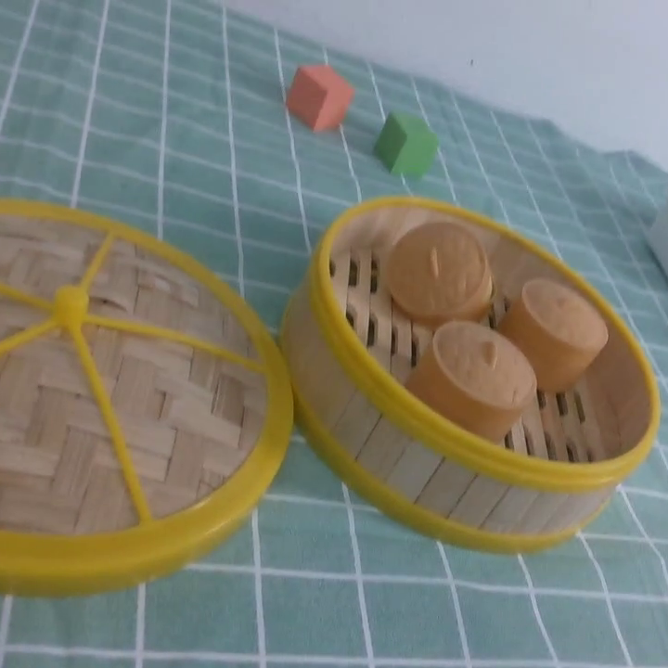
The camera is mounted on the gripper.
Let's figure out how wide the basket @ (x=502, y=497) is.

Just about 19.8cm.

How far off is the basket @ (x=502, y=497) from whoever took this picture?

The depth is 41.2cm.

